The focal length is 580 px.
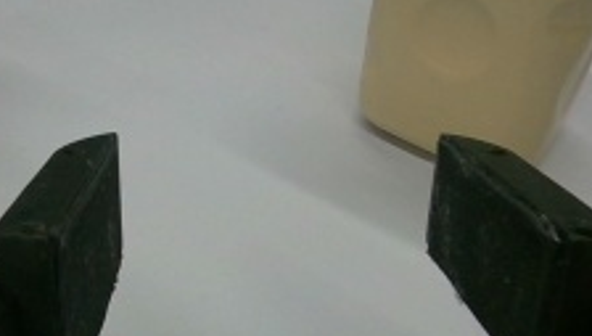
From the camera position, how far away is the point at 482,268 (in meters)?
0.089

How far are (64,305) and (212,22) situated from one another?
30.4cm

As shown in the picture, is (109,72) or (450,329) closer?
(450,329)

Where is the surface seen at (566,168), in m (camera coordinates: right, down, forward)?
(0.118, 0.000, 0.270)

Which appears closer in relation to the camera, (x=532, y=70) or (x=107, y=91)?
(x=532, y=70)

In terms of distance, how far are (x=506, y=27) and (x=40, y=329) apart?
0.188 m

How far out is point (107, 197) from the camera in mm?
85

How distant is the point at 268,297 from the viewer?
20.0 cm

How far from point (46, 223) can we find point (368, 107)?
212 millimetres

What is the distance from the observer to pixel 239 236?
0.719 ft

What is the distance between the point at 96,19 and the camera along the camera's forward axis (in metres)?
0.343

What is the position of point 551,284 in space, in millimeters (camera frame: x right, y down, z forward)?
(30, 14, 74)

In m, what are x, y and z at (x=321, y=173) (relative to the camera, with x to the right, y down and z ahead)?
(0.010, 0.002, 0.251)

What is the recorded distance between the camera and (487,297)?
88 mm

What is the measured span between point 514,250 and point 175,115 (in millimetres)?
215

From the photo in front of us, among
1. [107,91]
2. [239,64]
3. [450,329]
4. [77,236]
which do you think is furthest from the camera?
[239,64]

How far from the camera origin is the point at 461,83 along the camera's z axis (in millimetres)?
230

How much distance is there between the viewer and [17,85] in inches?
11.07

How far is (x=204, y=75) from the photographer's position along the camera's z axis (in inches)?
11.95

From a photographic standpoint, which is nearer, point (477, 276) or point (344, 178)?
point (477, 276)

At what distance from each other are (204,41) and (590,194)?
210 millimetres

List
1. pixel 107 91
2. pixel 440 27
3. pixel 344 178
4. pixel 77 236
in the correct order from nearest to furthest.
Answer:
pixel 77 236 < pixel 440 27 < pixel 344 178 < pixel 107 91

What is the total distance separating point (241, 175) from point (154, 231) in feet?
0.154
